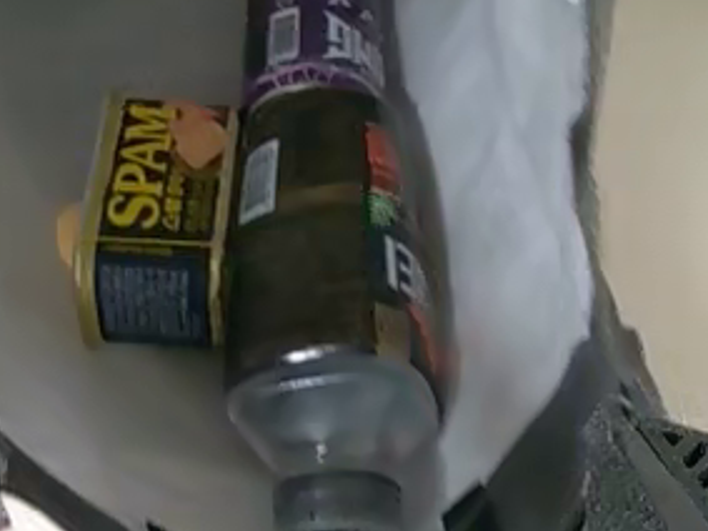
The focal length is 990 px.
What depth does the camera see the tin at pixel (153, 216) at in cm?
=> 34.8 cm.
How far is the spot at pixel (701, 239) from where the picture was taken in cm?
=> 37.3 cm.
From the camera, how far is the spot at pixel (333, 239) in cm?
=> 32.0 cm.
